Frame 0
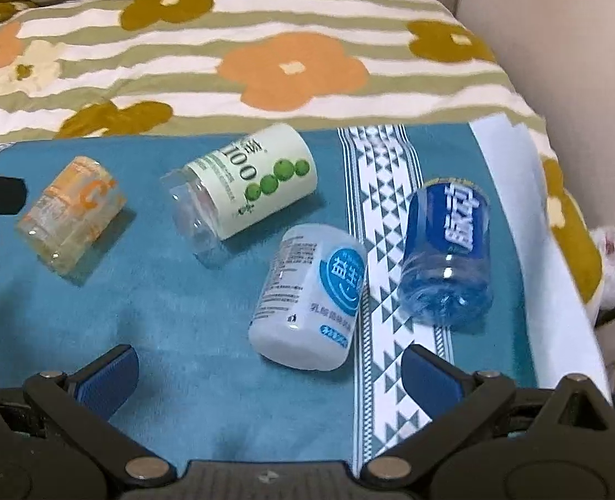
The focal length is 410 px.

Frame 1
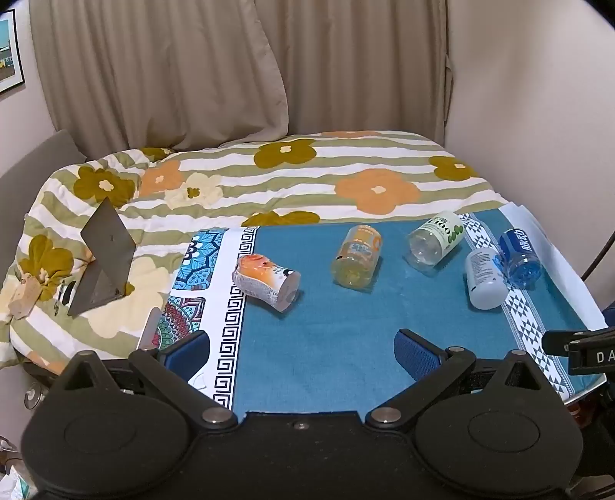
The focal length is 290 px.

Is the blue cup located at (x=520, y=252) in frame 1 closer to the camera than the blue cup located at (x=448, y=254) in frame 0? No
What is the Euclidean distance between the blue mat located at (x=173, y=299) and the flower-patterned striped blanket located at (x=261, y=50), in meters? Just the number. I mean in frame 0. 0.673
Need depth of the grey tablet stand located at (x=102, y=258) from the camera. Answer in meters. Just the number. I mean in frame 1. 0.615
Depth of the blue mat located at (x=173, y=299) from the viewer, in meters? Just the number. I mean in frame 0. 0.286
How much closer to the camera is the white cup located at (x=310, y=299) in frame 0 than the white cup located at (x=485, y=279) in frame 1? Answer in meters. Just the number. 0.111
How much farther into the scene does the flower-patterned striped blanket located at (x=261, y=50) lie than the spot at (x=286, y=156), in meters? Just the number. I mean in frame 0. 0.496
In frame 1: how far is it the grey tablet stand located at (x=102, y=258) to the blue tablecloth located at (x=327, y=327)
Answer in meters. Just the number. 0.609
